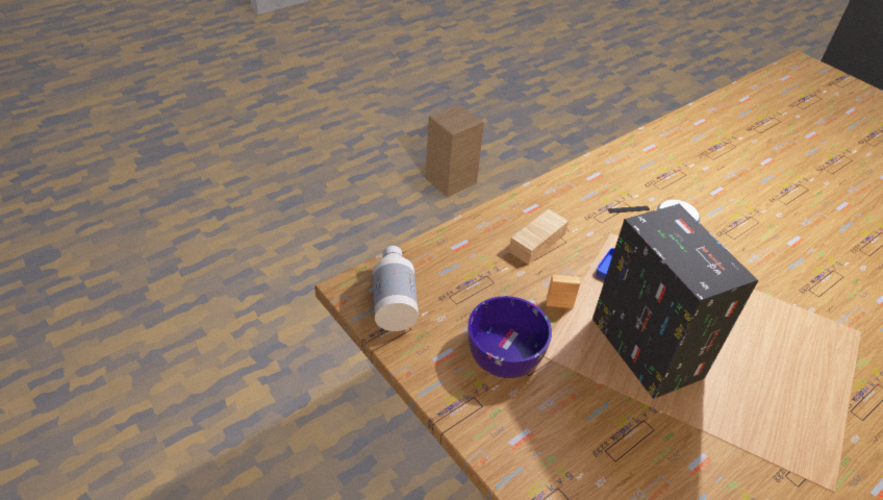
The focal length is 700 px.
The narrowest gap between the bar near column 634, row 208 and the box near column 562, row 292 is 9.2 inches.
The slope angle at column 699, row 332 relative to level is 90 deg.
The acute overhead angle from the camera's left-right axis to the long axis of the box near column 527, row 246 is 47 deg.
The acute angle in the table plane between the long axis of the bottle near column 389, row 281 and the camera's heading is 9 deg.
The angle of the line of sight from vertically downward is 46 deg.
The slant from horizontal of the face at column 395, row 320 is 90 deg.
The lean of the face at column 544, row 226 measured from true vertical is 90 deg.
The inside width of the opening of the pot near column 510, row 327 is 4.3 inches.
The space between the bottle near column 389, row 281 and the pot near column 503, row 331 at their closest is 2.9 inches.
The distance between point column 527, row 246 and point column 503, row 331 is 6.4 inches.
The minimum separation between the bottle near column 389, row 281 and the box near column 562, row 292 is 7.9 inches.
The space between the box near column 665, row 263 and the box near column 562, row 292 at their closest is 1.3 inches.
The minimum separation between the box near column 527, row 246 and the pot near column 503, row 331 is 4.8 inches.
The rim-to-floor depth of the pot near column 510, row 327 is 1.8 inches.
